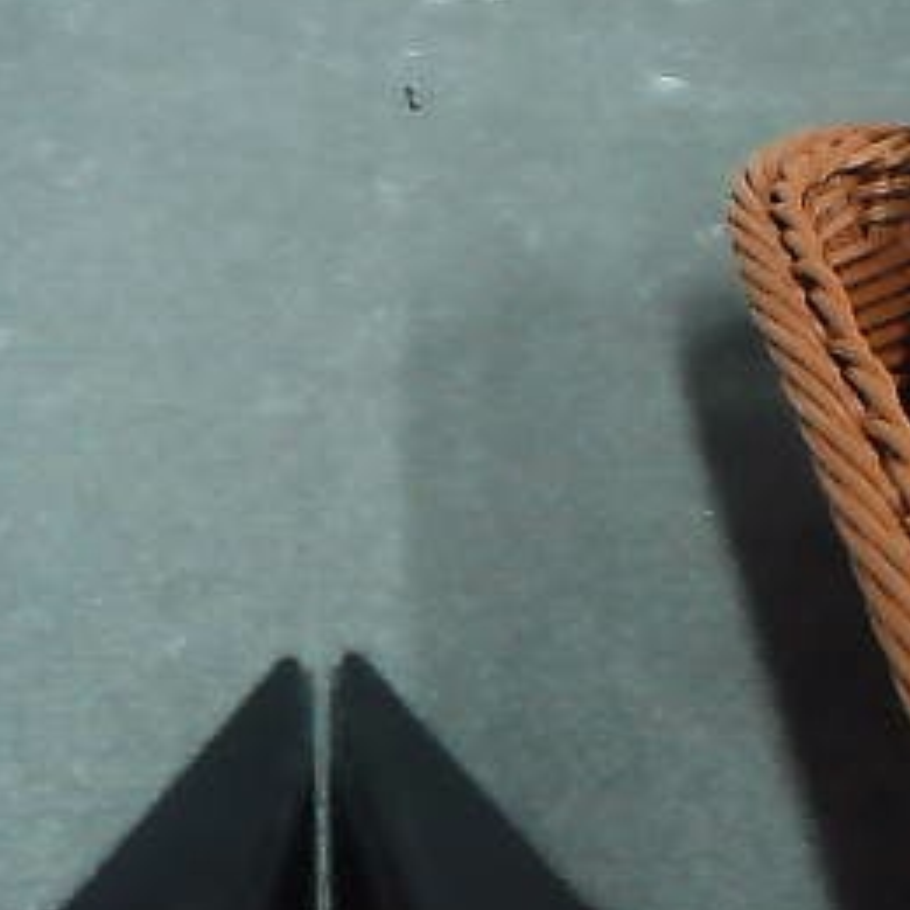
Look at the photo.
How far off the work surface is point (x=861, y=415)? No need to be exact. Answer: Its height is 65 millimetres.
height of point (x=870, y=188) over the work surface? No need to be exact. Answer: It's 58 millimetres up.
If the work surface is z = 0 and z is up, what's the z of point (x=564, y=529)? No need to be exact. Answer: It's 0 millimetres up.
